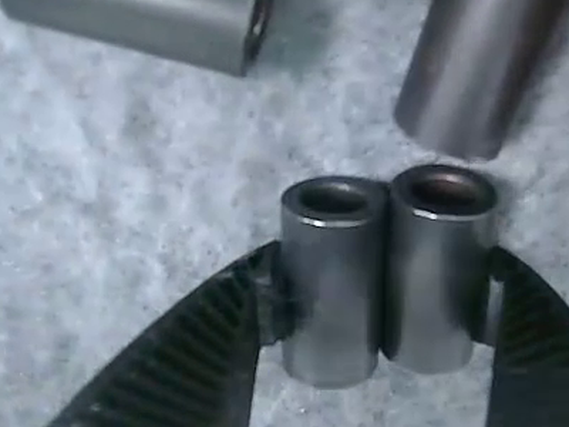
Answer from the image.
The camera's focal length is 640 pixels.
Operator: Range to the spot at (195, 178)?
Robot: Depth: 11.7 centimeters.
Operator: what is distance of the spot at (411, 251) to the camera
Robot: Somewhere near 10.4 centimeters.
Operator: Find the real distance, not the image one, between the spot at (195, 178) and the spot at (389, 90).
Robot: That's roughly 3.8 centimeters.
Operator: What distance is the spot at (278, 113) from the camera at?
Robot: About 10.9 centimeters from the camera.
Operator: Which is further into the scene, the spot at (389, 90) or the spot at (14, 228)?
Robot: The spot at (14, 228) is farther.
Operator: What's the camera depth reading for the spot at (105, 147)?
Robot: Close to 11.5 centimeters.
